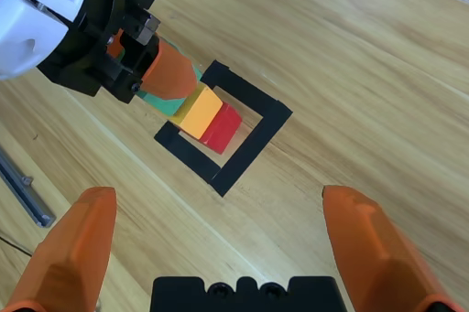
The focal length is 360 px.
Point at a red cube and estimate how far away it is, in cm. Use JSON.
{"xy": [224, 125], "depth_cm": 32.2}
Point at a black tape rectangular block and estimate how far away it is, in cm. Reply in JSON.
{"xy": [266, 139], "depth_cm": 33.4}
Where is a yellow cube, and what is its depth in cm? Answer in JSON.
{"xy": [200, 111], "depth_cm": 28.6}
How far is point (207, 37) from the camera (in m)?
0.379
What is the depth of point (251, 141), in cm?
33.9
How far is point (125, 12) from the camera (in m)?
0.174
